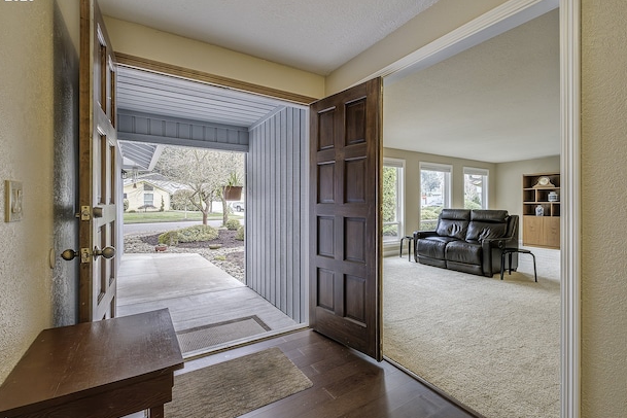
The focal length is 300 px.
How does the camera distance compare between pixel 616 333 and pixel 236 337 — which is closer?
pixel 616 333

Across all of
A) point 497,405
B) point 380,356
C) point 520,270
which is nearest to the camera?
point 497,405

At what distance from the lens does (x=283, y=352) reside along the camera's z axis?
242cm

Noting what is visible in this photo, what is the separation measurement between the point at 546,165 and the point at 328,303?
853cm

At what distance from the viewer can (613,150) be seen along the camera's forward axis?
3.89ft

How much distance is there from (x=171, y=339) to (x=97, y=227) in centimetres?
70

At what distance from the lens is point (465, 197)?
8785 millimetres

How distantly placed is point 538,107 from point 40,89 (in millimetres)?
5029

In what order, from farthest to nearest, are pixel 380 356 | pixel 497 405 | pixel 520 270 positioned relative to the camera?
pixel 520 270 > pixel 380 356 > pixel 497 405

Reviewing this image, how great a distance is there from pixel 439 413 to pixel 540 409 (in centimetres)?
63

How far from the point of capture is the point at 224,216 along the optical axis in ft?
36.2

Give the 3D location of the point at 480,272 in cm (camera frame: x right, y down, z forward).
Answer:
(280, 106, 502)

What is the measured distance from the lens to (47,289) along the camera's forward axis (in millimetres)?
1151

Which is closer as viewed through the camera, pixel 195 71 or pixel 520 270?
pixel 195 71

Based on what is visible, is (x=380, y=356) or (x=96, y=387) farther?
(x=380, y=356)

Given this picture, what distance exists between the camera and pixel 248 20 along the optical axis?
2.04 m

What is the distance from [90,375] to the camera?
868 millimetres

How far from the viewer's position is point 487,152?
24.6ft

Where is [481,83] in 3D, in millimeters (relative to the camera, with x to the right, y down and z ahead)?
(1813, -1350, 3218)

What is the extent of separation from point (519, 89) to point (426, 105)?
102cm

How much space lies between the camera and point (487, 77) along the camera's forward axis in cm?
305

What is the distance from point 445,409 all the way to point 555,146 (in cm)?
705

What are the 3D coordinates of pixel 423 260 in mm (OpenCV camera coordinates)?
(2205, 1037, 5989)
